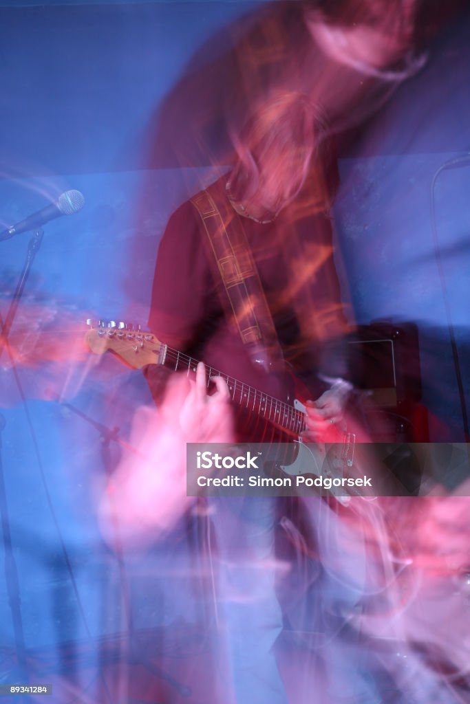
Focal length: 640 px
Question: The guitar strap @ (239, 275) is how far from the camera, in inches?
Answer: 66.9 in

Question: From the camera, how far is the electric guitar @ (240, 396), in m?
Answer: 1.639 m

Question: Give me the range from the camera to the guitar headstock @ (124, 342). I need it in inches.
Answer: 60.4 in

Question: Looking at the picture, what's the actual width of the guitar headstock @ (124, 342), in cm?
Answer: 8.5 cm

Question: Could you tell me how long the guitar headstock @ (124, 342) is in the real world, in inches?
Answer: 7.3 in

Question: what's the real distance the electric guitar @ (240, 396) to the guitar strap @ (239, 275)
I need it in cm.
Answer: 32.4 cm

